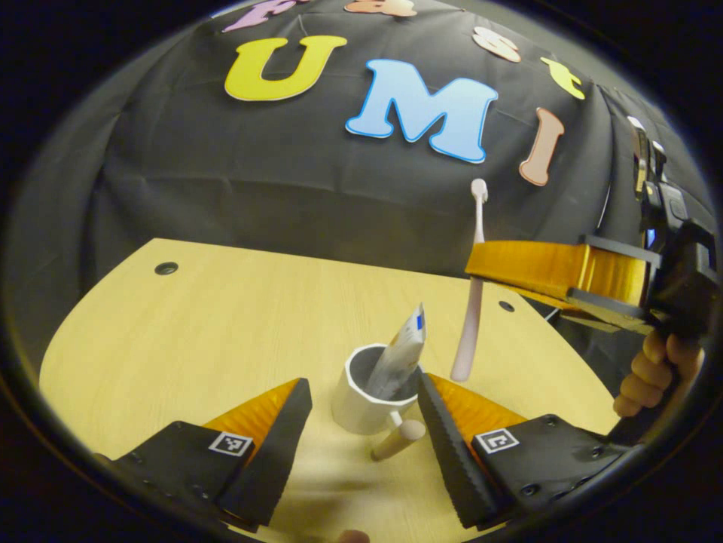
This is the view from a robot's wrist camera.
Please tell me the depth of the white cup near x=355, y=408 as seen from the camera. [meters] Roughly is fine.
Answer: 0.21 m
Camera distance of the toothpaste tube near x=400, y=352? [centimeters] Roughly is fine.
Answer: 20 cm
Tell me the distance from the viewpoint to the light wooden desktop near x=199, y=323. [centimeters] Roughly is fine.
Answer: 33 cm
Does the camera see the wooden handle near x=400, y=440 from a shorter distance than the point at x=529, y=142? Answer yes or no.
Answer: Yes
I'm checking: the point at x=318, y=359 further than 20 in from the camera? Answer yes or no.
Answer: No
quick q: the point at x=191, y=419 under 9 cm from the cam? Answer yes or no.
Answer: No
